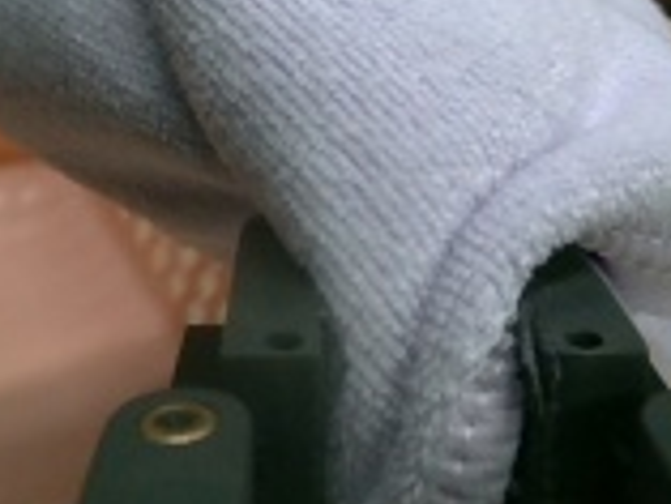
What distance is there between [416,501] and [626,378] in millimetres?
22

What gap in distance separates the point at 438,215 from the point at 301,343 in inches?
0.75

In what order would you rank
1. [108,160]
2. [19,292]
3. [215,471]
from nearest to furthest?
[215,471]
[108,160]
[19,292]

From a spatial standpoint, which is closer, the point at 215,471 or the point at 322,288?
the point at 215,471

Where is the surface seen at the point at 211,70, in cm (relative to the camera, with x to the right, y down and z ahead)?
(-1.2, -1.8, 9.1)

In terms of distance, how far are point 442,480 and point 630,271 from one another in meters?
0.037

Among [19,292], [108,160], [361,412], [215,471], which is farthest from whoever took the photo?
[19,292]

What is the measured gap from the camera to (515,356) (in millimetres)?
86

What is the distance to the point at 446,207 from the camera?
8.9 centimetres

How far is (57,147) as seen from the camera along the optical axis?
120 millimetres

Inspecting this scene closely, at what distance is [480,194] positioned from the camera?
9.1 centimetres

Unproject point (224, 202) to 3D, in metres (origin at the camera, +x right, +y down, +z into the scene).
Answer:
(-0.014, -0.006, 0.114)

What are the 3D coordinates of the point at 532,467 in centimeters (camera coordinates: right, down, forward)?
(1.7, 1.9, 8.4)

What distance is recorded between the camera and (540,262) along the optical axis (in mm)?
92

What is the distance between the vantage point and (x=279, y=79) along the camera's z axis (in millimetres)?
90

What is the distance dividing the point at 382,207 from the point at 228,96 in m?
0.019

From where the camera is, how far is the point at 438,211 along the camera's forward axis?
8.9 centimetres

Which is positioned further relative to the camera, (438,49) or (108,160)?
(108,160)

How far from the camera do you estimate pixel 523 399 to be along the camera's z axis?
0.085 m

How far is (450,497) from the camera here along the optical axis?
8.6 cm

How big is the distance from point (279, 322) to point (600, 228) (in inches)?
1.40

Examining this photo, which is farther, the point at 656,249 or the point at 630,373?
the point at 656,249

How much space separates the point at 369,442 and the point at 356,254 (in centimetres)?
1.8
